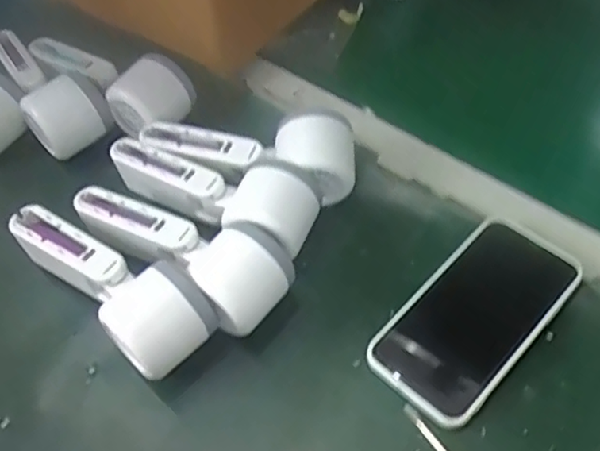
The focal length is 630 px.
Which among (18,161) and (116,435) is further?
(18,161)

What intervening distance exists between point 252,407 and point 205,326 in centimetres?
5.8

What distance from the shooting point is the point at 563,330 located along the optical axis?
40.2 cm

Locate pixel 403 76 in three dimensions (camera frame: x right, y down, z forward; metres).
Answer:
(0.123, -0.177, 0.746)

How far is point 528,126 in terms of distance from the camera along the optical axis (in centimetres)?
101.0

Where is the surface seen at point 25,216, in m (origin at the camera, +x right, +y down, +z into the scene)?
(-0.194, -0.006, 0.443)

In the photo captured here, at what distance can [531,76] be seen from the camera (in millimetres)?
939

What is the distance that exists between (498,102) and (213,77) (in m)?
0.537

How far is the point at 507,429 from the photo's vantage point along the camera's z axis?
372mm

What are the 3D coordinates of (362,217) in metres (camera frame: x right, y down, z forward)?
(0.047, -0.006, 0.478)

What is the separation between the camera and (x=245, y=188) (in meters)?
0.438

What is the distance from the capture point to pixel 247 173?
44.5 centimetres

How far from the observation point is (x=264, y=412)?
0.389 meters

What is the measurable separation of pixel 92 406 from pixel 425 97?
572 millimetres

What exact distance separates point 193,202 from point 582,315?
0.275m

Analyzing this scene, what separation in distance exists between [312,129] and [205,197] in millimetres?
93

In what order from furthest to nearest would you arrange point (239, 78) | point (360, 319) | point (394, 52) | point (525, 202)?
point (394, 52) → point (239, 78) → point (525, 202) → point (360, 319)

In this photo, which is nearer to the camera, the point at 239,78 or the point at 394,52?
the point at 239,78

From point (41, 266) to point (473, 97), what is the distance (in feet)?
2.086

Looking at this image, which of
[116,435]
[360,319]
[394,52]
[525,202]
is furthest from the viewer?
[394,52]

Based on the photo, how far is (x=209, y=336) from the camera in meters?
0.402

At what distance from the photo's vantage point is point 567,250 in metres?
0.432
